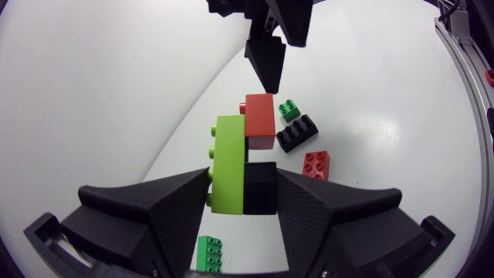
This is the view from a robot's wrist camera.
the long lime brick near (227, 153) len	62mm
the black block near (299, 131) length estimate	61mm
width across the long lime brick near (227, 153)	19mm
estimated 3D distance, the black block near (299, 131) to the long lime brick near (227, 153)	177mm
